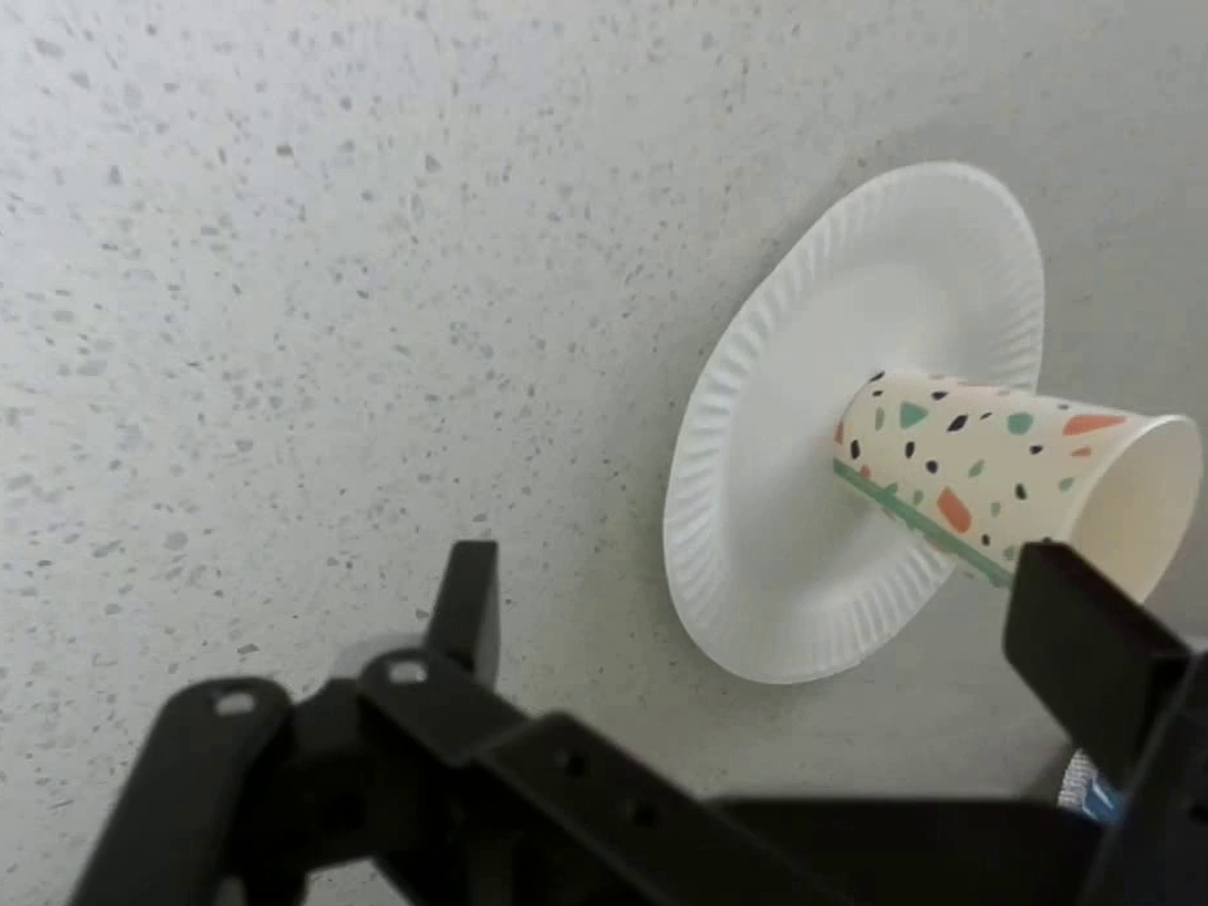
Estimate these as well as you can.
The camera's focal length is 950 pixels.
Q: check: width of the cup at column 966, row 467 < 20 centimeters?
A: Yep
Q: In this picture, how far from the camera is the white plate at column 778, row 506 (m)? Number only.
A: 0.398
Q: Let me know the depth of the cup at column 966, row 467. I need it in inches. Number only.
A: 13.4
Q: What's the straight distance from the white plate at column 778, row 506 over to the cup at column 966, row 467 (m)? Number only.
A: 0.081
